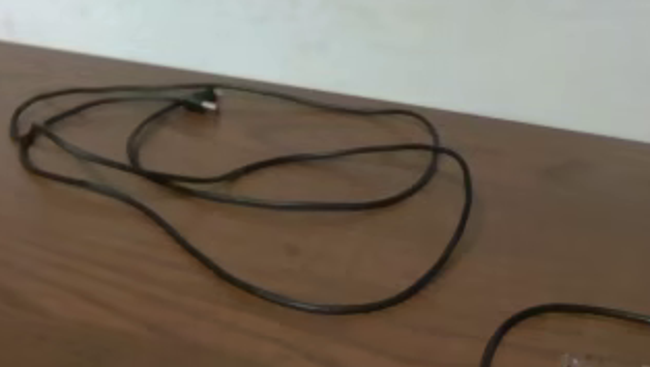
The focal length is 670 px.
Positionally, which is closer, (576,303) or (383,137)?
(576,303)

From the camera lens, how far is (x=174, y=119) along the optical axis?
22.98 inches

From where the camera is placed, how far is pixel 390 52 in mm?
602

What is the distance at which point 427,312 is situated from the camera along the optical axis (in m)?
0.374

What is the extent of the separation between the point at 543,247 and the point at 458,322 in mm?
100

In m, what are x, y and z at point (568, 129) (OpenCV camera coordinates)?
(0.218, -0.048, 0.580)

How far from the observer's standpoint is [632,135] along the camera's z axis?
1.842ft

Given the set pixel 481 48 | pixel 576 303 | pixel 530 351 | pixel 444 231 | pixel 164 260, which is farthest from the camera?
pixel 481 48

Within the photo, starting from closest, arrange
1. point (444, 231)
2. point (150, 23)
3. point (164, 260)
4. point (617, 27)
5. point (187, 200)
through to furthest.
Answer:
1. point (164, 260)
2. point (444, 231)
3. point (187, 200)
4. point (617, 27)
5. point (150, 23)

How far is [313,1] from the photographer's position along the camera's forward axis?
605 millimetres

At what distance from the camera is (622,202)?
0.480m

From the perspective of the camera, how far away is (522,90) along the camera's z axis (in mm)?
576

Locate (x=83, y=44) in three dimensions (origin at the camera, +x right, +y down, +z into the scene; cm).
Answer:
(-23.6, -13.7, 70.5)

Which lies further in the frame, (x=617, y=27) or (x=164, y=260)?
(x=617, y=27)

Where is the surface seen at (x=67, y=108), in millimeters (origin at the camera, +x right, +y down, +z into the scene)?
(-213, -62, 593)

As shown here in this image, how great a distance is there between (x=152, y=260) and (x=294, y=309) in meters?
0.097

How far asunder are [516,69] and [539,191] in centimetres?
13.2

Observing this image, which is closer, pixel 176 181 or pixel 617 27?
pixel 176 181

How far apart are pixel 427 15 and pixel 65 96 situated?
12.64 inches

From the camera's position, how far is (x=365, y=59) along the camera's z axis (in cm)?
61.1

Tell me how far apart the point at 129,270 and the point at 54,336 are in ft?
0.200

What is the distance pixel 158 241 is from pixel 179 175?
0.077 m

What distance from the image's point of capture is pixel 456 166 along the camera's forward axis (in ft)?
1.715
